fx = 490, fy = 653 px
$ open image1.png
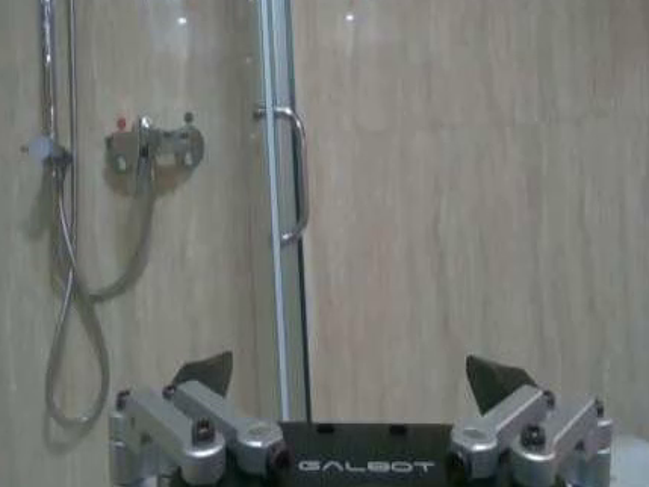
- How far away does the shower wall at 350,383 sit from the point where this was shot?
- 1147 mm
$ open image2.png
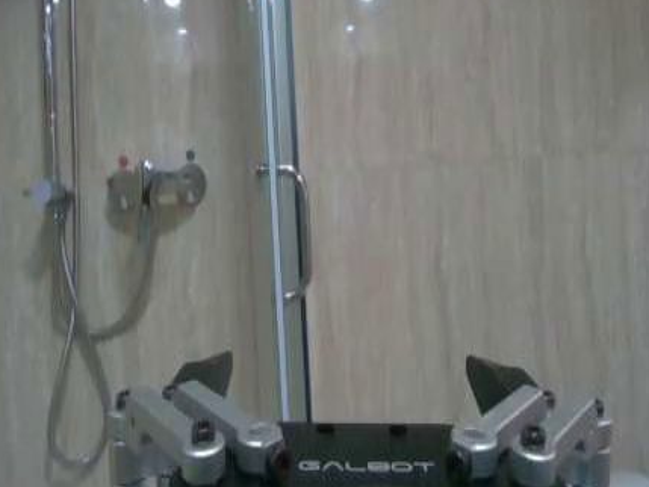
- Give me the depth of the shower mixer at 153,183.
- 1016 mm
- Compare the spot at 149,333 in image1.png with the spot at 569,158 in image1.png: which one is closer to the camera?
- the spot at 149,333 in image1.png
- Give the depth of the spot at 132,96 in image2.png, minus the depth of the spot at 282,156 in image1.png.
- 342 mm
